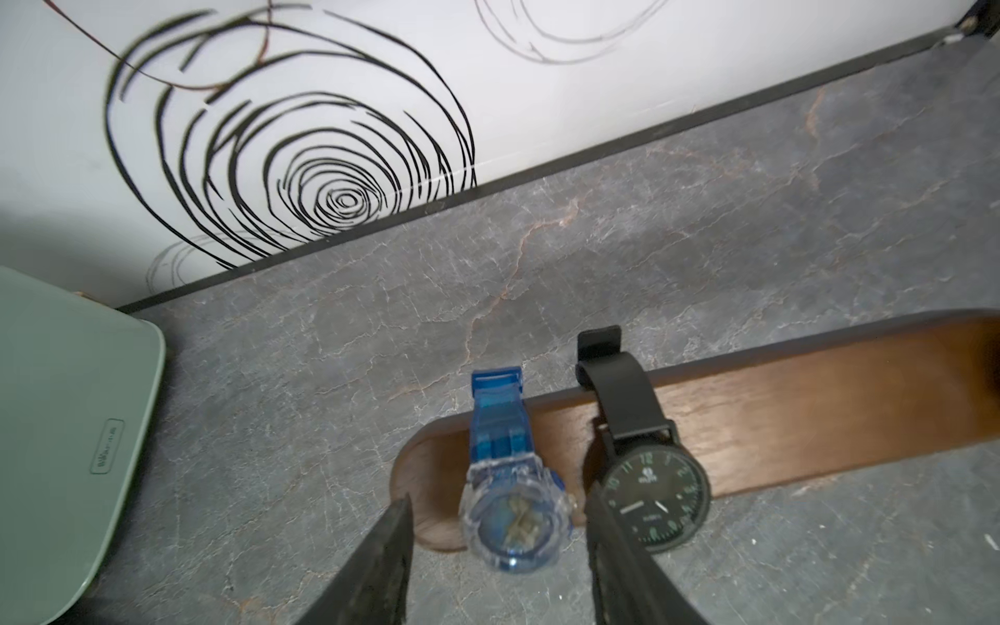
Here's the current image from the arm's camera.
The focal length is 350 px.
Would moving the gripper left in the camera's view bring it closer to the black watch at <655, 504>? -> no
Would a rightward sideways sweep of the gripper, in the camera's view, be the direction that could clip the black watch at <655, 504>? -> yes
